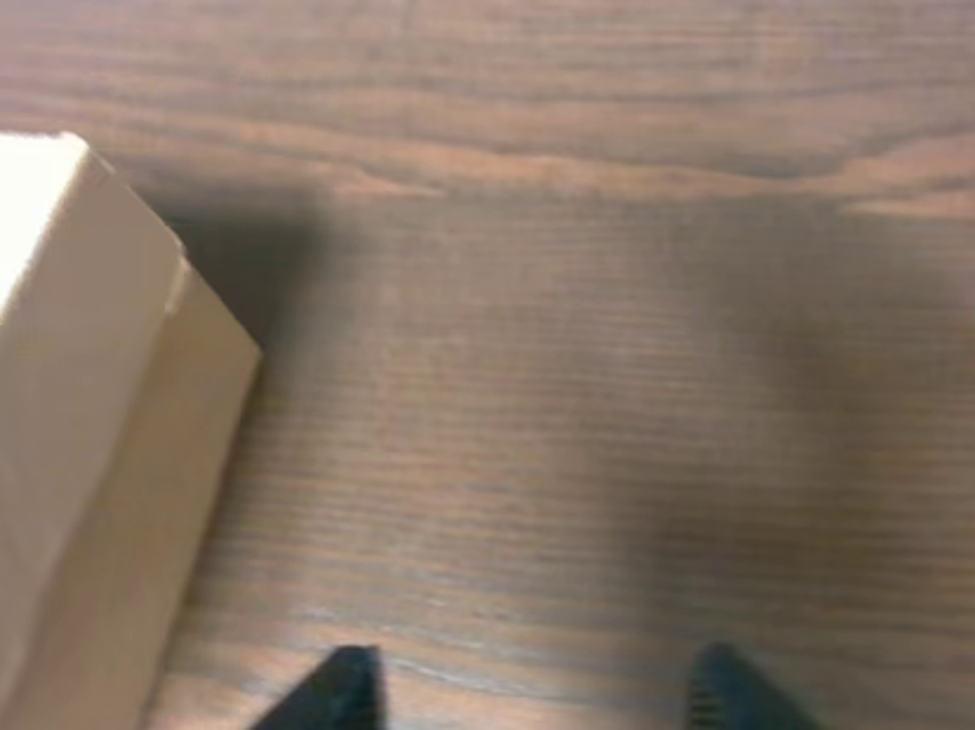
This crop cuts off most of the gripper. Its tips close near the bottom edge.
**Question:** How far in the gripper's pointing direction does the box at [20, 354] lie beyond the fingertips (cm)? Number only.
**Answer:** 6.7

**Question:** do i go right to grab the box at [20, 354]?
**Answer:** no

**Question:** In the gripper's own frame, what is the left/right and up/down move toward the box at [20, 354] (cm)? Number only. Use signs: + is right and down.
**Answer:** [-10.1, -2.1]

